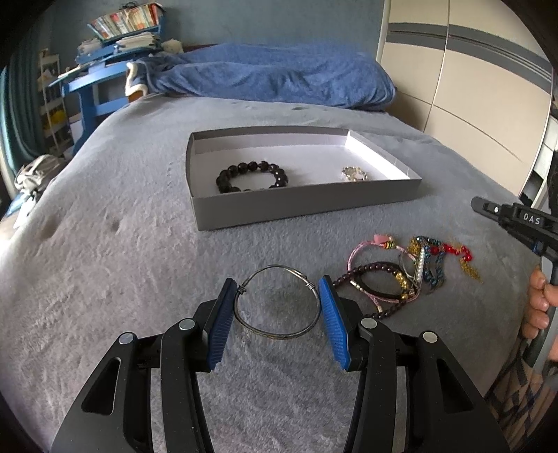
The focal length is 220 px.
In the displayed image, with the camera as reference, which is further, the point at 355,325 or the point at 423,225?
the point at 423,225

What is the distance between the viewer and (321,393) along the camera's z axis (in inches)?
3.65

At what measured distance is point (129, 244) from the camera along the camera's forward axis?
0.523ft

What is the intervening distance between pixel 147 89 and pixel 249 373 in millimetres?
1098

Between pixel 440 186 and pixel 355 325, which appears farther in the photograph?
pixel 440 186

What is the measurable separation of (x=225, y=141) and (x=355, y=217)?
8.92 inches

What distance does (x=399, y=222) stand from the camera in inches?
8.79

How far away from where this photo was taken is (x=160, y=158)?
0.288m

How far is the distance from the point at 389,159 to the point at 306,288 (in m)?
0.269

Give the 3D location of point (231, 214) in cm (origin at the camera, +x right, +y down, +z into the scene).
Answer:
(-4.0, -1.3, 17.8)

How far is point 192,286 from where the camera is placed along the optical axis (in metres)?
0.140

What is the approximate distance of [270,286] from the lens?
0.488ft

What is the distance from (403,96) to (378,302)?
6.420 ft

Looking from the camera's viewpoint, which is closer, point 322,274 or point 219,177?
point 322,274

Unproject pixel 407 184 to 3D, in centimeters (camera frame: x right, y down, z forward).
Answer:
(16.6, -5.9, 23.7)

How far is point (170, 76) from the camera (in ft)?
2.327

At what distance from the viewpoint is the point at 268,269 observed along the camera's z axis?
6.29 inches

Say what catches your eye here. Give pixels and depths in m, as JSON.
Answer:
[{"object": "bed", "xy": [115, 251], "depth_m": 0.151}]
